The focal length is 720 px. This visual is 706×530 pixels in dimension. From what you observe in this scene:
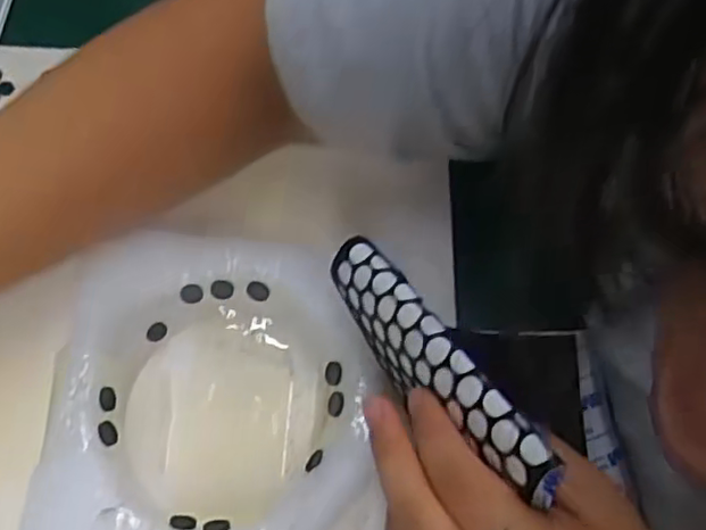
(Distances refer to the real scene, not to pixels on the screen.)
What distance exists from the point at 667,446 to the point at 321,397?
145 millimetres

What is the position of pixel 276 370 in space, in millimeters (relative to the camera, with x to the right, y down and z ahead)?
(-36, 50, 339)

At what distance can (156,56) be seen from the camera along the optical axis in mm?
295

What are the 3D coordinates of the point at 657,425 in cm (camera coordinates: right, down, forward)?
(12.6, 6.7, 29.7)

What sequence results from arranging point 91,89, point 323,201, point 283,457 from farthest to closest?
point 323,201
point 283,457
point 91,89

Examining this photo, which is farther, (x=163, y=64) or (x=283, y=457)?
(x=283, y=457)

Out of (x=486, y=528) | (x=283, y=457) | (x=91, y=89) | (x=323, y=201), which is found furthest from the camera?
(x=323, y=201)

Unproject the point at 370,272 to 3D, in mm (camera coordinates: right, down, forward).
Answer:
(7, 3, 279)

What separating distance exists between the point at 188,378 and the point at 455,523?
6.52 inches

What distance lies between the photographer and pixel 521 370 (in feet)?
1.12

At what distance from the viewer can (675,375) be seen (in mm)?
300

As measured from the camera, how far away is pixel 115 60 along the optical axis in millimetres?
296

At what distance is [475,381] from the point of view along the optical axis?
9.22 inches

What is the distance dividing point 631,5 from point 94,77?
0.21 meters

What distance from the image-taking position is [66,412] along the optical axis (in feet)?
0.95

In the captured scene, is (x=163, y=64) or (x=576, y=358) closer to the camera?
(x=163, y=64)

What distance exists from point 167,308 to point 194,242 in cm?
3.3

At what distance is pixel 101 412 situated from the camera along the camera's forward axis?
0.30m

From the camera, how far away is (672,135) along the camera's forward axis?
0.30 metres

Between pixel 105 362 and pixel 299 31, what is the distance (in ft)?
0.53

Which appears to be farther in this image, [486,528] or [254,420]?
[254,420]

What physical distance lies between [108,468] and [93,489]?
0.01 meters

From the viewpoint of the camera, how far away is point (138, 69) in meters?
0.30
